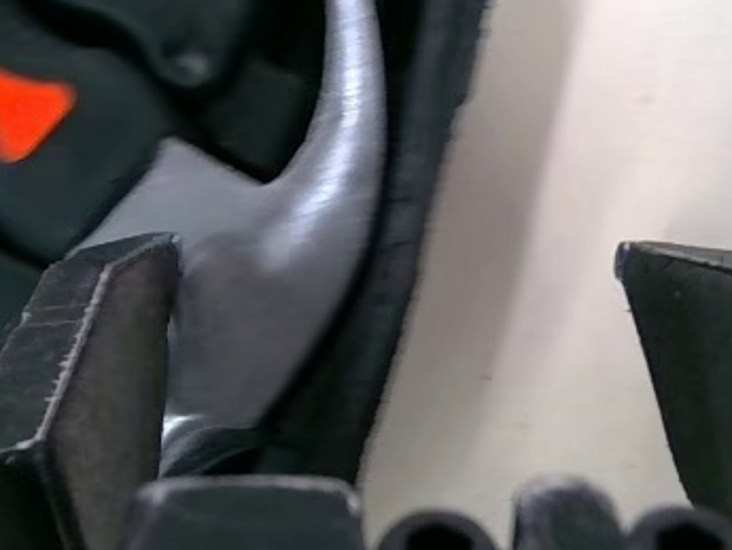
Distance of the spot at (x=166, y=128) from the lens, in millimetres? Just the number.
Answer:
116
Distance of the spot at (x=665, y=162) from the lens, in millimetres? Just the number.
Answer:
125
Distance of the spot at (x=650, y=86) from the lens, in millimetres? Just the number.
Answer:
128
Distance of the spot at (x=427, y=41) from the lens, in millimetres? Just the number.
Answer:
111
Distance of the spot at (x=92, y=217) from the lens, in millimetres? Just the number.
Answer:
113
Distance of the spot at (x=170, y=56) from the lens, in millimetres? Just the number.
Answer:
121
